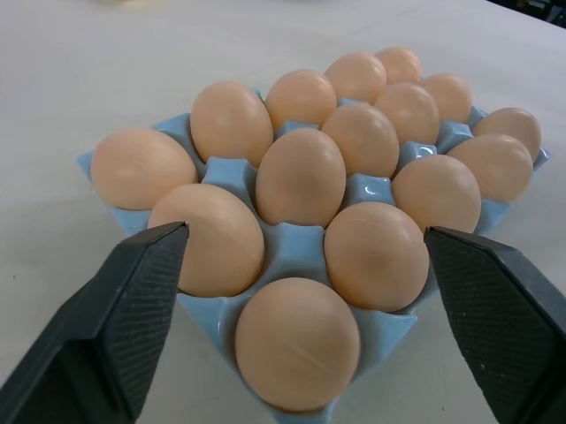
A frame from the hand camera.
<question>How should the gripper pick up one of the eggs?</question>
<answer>It should close slowly around the egg and use only a light, even grip so the shell doesn't crack.</answer>
<question>How much farther into the scene does the spot at pixel (384, 175) lie than the spot at pixel (145, 235) (centimeters)? A rough figure will do.</question>
<answer>8 cm.</answer>
<question>Could you figure out which of the spot at pixel (258, 224) and the spot at pixel (321, 117) is farther away?</question>
<answer>The spot at pixel (321, 117).</answer>
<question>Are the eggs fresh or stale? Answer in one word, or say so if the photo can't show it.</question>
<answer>Unknown</answer>
<question>From the camera, how far is the eggs at pixel (299, 175) (centimeters)? A rough figure will do.</question>
<answer>14 cm.</answer>
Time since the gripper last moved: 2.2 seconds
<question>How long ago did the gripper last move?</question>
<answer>The gripper last moved 2.2 seconds ago.</answer>
<question>Along the viewing direction, how far away is the spot at pixel (154, 161) (centimeters)? A rough figure will do.</question>
<answer>13 cm.</answer>
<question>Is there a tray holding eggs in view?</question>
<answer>Yes, a tray holding eggs is in view.</answer>
